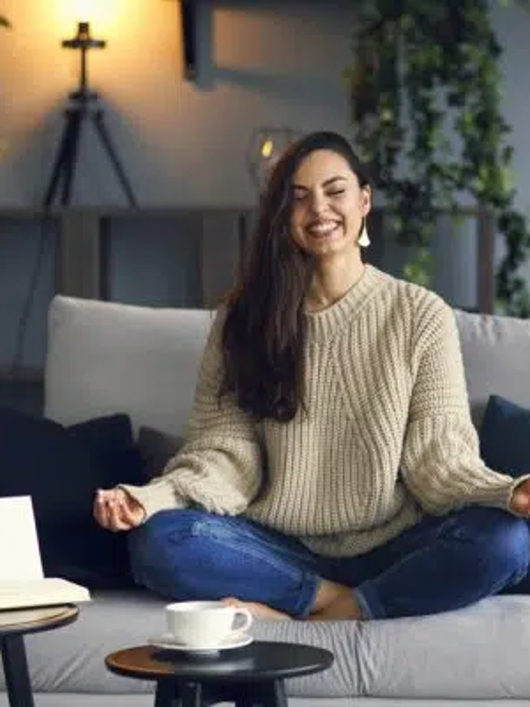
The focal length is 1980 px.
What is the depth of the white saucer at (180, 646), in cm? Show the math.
Endpoints: (149, 643), (251, 643)
Physical size ≈ 13.3 cm
Apparent size = 251 - 149 = 102 px
Distance = focal length · physical size / apparent size = 1980 · 13.3 / 102 = 258.2 cm
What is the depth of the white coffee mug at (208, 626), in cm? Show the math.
Endpoints: (166, 622), (252, 622)
Physical size ≈ 11.2 cm
Apparent size = 252 - 166 = 86 px
Distance = focal length · physical size / apparent size = 1980 · 11.2 / 86 = 257.9 cm
